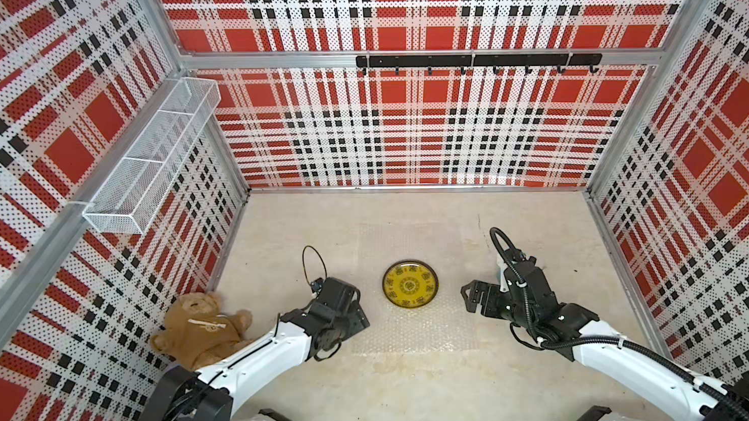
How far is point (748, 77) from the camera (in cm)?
71.6
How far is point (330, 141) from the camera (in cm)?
115.5
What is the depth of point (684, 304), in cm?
88.8
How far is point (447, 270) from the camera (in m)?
1.050
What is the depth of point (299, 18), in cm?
85.3
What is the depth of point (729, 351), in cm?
76.5
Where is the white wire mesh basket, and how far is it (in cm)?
(122, 204), 69.1 cm
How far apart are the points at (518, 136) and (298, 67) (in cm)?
66.8
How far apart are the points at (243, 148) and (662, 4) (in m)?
1.160
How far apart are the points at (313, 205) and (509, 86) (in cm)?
69.6
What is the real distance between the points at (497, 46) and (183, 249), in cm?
94.4
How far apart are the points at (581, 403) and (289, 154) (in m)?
1.048
